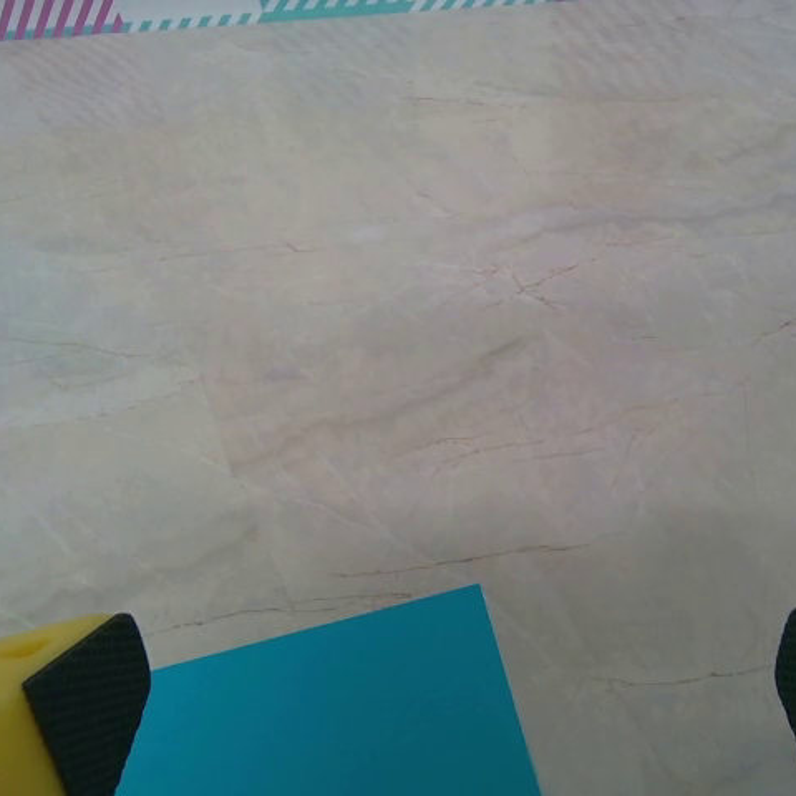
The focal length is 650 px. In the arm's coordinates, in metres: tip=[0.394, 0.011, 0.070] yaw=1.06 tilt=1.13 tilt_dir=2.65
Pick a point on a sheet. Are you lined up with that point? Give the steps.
Sheet: at (342, 705)
Spot straight below the gripper: (477, 733)
Gap right in the image ≈ -0.030 m
Gap up in the image ≈ 0.006 m
Image right, in the arm's axes = (cos(yaw), sin(yaw)) = (cos(1.06), sin(1.06)) = (0.489, 0.872)
Image up, in the arm's axes = (-sin(yaw), cos(yaw)) = (-0.872, 0.489)
Move = gap right · image right + gap up · image up = -0.030 · (0.489, 0.872) + 0.006 · (-0.872, 0.489) = (-0.020, -0.023) m
Target = tip + move = (0.394, 0.011) + (-0.020, -0.023) = (0.374, -0.012) m
Length of the move = √((-0.020)² + (-0.023)²) = 0.030 m
Lined up (within 0.02 m)? 0.030 ≥ 0.02, so no
